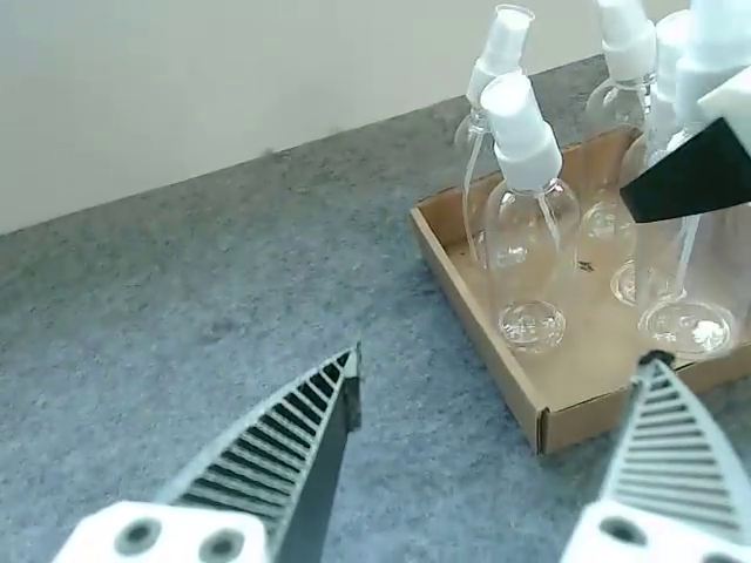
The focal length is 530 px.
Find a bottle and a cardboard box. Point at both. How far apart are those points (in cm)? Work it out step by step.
Bottle: at (533, 216), depth: about 21.7 cm
Cardboard box: at (556, 381), depth: about 26.0 cm
Difference across the image: about 8.0 cm
Depth difference = 26.0 - 21.7 = 4.3 cm
Distance = sqrt(difference across the image^2 + depth difference^2) = sqrt(8.0^2 + 4.3^2) = 9.1 cm
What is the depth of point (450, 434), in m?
0.253
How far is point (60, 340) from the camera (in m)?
0.360
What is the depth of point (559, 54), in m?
0.466
